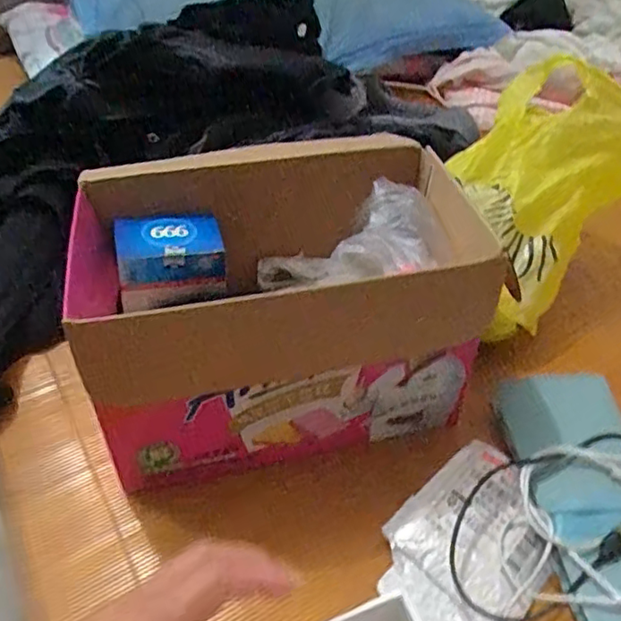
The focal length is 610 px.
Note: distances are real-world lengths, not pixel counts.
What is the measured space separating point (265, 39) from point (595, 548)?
652 mm

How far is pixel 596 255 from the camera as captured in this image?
693 mm

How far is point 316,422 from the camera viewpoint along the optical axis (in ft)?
1.575

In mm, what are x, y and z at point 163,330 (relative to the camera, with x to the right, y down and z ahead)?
(-90, 12, 369)

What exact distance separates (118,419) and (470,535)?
0.865 ft

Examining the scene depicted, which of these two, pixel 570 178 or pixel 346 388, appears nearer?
pixel 346 388

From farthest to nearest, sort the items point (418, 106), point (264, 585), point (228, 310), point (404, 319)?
point (418, 106), point (404, 319), point (228, 310), point (264, 585)

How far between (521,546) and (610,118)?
39.6cm

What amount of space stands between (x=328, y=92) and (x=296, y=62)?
0.057 meters

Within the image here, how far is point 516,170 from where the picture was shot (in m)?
0.578

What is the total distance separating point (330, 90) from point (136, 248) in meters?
0.431

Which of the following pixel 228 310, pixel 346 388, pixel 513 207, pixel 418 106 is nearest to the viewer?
pixel 228 310

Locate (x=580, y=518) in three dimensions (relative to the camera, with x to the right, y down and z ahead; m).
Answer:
(0.194, 0.149, 0.434)

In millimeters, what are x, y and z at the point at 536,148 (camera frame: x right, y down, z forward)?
(216, -155, 578)

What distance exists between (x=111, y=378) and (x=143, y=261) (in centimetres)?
10.9

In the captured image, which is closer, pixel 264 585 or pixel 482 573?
pixel 264 585

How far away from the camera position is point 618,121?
0.572m

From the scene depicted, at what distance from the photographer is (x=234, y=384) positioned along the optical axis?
417mm

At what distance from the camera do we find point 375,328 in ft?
1.367

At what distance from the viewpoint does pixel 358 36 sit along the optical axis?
94.1cm

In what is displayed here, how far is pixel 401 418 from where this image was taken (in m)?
0.505

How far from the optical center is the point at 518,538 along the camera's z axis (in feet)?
1.441

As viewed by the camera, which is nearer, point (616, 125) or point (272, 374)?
point (272, 374)
